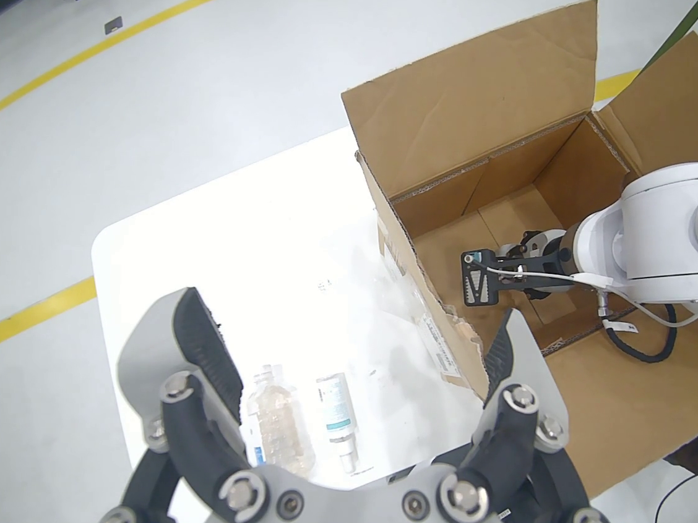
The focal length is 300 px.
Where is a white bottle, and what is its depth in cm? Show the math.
Pixel: (333, 388)
Edge pixels: (329, 375), (351, 473)
Size in the image = √((351 − 329)² + (473 − 375)²) = 100 px
True size ≈ 14.4 cm
Depth = focal length × true size / size in the image = 300 × 14.4 / 100 = 43.2 cm
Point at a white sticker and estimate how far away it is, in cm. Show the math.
Pixel: (622, 327)
Edge pixels: (603, 324), (637, 329)
Size in the image = √((637 − 603)² + (329 − 324)²) = 34 px
True size ≈ 3.2 cm
Depth = focal length × true size / size in the image = 300 × 3.2 / 34 = 28.2 cm
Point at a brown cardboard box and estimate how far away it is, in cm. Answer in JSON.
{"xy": [481, 141], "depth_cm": 34.4}
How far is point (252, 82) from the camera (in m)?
1.253
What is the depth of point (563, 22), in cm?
29.0
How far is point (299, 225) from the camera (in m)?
0.533
